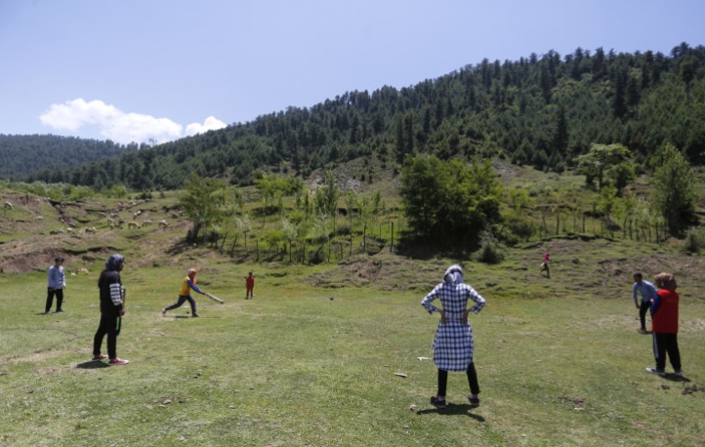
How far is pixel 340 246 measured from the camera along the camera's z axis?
49.7 metres

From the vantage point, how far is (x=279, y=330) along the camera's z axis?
16955 mm

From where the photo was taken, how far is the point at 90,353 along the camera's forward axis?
37.8ft

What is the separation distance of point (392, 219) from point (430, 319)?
37.4m

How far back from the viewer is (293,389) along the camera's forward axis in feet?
29.6

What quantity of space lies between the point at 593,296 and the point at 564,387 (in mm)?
24742

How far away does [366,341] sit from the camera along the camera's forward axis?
15258 millimetres

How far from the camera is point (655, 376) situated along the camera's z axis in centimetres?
1091

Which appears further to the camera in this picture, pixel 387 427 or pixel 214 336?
pixel 214 336

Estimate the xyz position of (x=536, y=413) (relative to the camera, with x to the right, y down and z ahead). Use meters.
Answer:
(3.72, 3.84, 8.30)

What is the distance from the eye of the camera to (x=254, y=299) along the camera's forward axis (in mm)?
30063

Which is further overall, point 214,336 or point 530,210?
point 530,210

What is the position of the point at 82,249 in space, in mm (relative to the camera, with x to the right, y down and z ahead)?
(-28558, 2755, 44059)

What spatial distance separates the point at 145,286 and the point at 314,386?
30.2 metres

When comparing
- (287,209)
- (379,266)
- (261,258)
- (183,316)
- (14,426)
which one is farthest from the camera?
(287,209)

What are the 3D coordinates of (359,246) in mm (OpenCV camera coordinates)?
(875, 2759, 49438)

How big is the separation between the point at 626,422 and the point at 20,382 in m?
12.4

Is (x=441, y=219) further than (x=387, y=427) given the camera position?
Yes

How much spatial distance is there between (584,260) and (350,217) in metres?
28.9

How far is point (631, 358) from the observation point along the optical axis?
12962 millimetres

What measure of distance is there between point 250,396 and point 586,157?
277ft

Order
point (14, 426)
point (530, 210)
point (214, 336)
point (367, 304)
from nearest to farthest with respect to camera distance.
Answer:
1. point (14, 426)
2. point (214, 336)
3. point (367, 304)
4. point (530, 210)

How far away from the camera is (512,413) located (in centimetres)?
825
